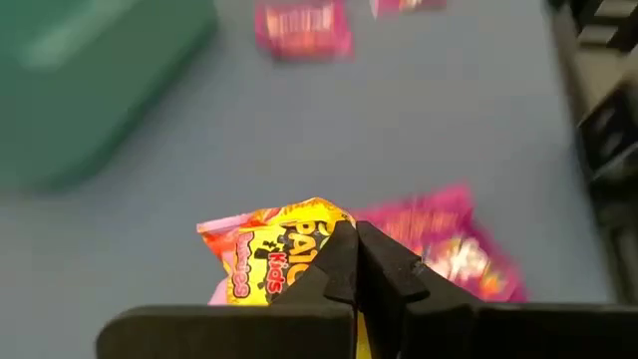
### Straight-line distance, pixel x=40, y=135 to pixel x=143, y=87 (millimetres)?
The actual distance between pixel x=40, y=135 and pixel x=143, y=87 is close to 79 mm.

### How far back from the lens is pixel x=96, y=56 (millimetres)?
In this image, the depth of pixel x=96, y=56 is roughly 194 mm.

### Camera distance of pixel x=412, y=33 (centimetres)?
In this image, the depth of pixel x=412, y=33 is roughly 27.8 cm.

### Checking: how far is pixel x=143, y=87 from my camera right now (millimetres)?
In camera coordinates, pixel x=143, y=87 has a depth of 243 mm.

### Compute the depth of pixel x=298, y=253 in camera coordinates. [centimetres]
Looking through the camera, pixel x=298, y=253 is about 11.1 cm away.

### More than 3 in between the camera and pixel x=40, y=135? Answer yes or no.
Yes.

